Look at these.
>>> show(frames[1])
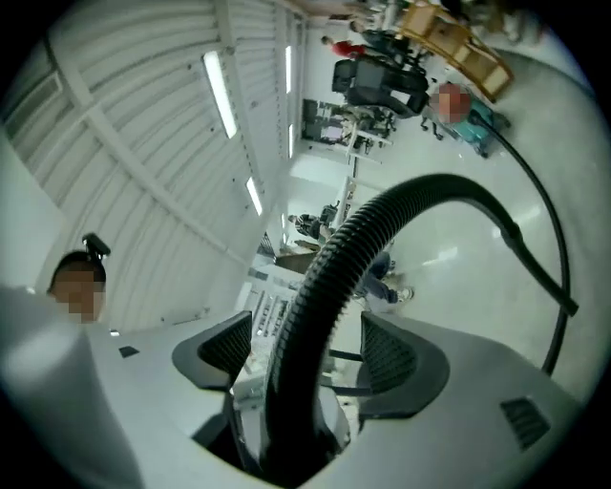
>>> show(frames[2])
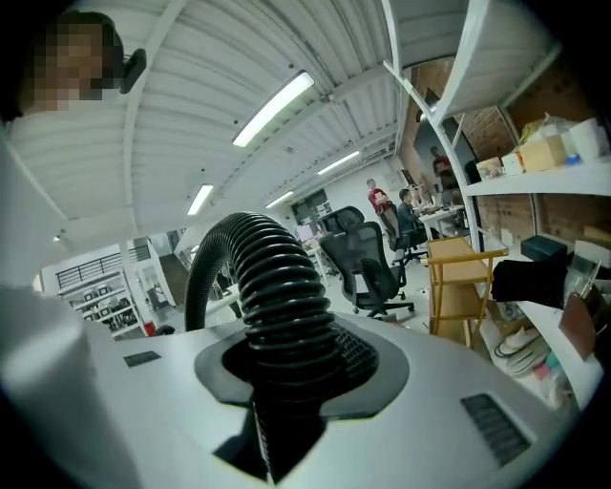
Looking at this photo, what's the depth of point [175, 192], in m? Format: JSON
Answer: {"answer_m": 2.36}
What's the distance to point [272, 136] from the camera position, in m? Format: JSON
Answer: {"answer_m": 2.15}
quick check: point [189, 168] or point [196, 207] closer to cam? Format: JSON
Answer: {"answer": "point [189, 168]"}
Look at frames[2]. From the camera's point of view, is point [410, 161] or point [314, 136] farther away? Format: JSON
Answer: {"answer": "point [410, 161]"}
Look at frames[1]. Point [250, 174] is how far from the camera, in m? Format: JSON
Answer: {"answer_m": 3.40}
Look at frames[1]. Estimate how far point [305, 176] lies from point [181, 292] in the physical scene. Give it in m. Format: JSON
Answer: {"answer_m": 4.95}
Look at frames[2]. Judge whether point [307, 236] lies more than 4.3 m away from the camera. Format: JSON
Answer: {"answer": false}
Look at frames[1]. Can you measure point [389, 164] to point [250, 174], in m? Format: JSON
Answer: {"answer_m": 3.18}
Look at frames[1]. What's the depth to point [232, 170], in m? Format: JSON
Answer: {"answer_m": 2.66}
